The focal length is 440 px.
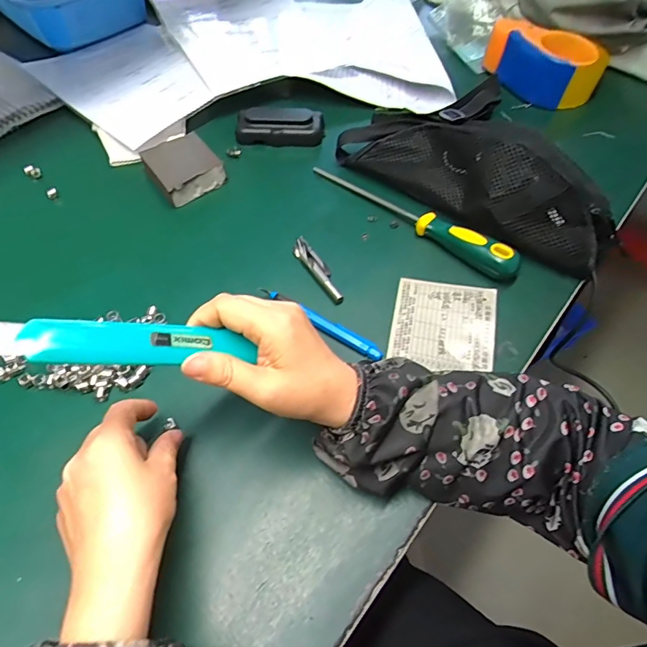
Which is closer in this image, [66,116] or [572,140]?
[66,116]

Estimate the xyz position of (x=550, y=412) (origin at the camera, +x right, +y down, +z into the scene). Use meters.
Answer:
(0.150, 0.058, 0.291)

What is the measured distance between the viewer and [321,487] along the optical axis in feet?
1.06

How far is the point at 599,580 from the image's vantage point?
0.27 m

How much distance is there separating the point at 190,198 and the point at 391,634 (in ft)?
1.55

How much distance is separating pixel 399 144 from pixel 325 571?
420mm

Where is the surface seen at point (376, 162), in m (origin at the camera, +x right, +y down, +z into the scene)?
(0.059, -0.181, 0.496)

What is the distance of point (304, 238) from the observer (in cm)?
45.1

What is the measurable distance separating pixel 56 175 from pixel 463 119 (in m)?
0.48

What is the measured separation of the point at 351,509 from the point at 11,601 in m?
0.23

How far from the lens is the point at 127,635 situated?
0.21 metres

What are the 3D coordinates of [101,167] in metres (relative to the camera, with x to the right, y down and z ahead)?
(-0.266, -0.187, 0.529)

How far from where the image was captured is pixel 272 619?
0.28 m

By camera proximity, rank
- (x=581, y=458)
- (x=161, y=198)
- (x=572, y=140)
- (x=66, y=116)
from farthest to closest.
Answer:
(x=572, y=140)
(x=66, y=116)
(x=161, y=198)
(x=581, y=458)

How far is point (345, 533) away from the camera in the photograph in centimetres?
30.6

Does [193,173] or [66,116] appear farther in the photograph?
[66,116]

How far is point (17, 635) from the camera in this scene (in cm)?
27.7

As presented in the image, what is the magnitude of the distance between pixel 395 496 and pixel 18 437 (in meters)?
0.30

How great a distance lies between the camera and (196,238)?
0.48 metres

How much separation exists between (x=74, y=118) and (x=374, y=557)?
62.4 cm

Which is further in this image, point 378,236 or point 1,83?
point 1,83

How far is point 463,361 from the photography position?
0.38m

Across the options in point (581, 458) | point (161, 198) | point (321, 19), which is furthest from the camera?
point (321, 19)
